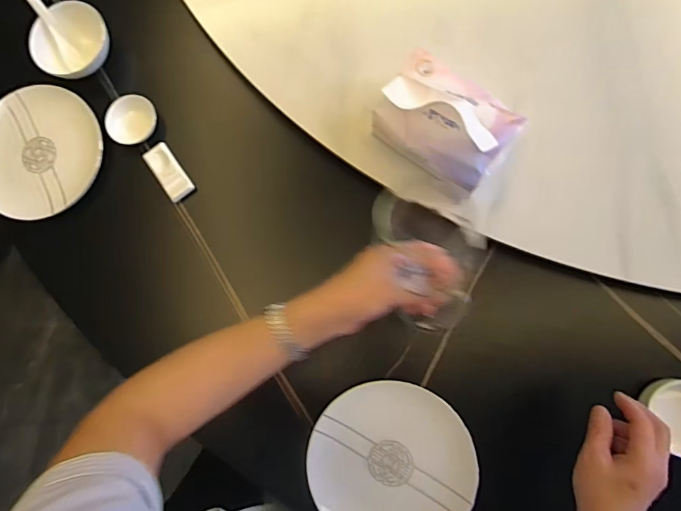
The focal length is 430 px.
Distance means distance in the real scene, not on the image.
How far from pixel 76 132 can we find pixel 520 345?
0.71m

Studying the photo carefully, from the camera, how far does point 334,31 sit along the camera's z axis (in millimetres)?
615

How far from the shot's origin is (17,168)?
2.033ft

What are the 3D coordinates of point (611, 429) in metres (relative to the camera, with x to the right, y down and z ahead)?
(0.259, 0.168, 0.428)

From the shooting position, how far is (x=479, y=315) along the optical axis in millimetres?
637

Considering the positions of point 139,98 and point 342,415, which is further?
point 139,98

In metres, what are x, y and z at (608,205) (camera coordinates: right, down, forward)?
(0.329, -0.061, 0.557)

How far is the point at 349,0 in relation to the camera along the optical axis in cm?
62.3

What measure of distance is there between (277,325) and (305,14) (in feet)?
1.54

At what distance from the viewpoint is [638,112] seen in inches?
21.57

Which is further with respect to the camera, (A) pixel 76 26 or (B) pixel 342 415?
(A) pixel 76 26

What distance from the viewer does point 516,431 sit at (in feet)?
2.02

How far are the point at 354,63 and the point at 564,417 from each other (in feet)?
1.84

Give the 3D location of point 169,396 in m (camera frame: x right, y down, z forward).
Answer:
(-0.142, 0.117, 0.344)

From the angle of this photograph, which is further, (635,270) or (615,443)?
(635,270)

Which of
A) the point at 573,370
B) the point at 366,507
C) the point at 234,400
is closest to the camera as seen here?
the point at 234,400

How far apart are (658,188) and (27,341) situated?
5.697 feet

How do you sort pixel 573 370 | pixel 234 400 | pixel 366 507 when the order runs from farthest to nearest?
pixel 573 370 → pixel 366 507 → pixel 234 400

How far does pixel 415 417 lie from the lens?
0.55 m

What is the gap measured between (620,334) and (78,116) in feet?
2.63

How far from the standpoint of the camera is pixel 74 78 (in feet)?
2.04

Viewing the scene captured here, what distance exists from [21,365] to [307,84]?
1.43 m

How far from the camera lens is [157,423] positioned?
0.33 metres
